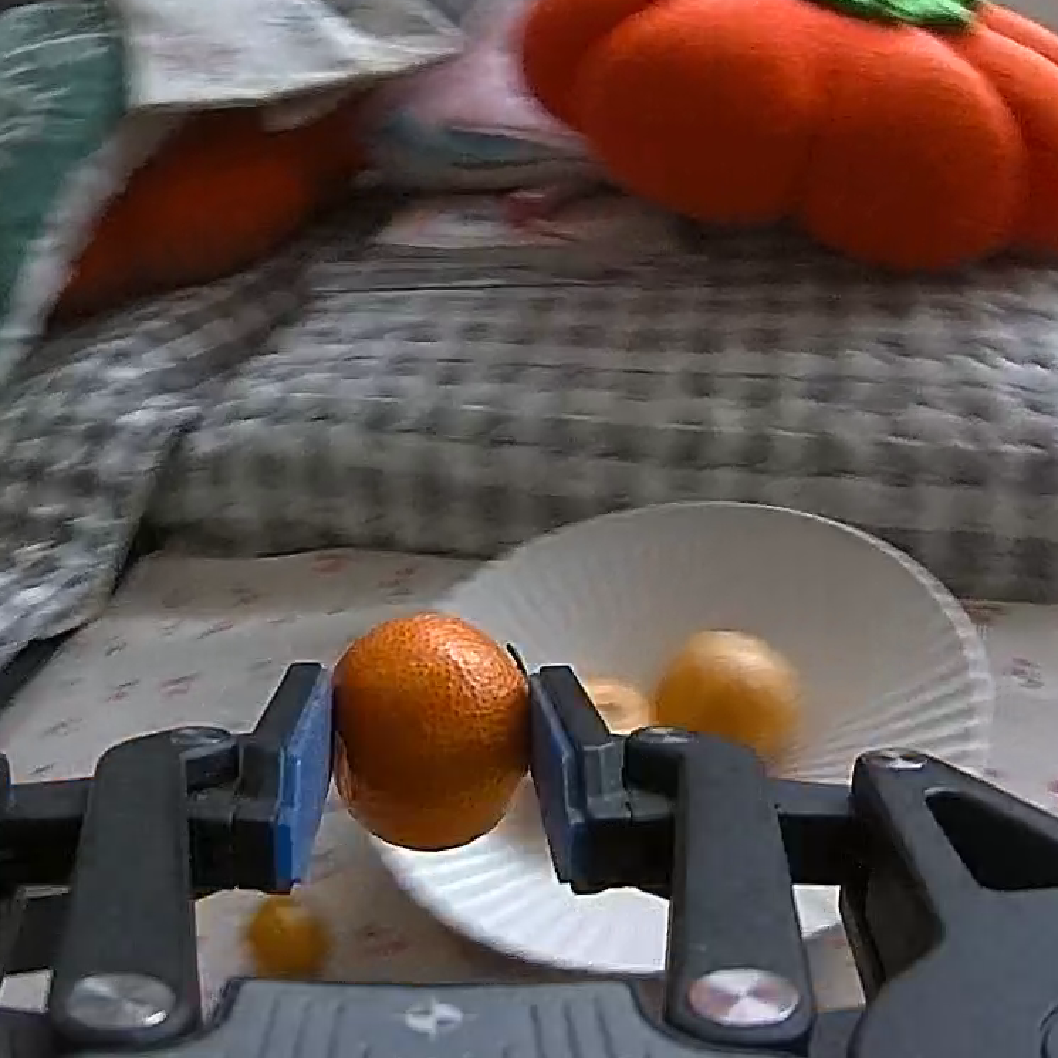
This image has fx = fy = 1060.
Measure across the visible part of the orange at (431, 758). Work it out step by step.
Real span ~ 3.3 cm
Edges: (431, 614), (431, 848)
Span in pixels = 848 - 614 = 234 px
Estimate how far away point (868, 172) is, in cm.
45.0
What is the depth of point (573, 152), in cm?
64.0
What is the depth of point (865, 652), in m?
0.347
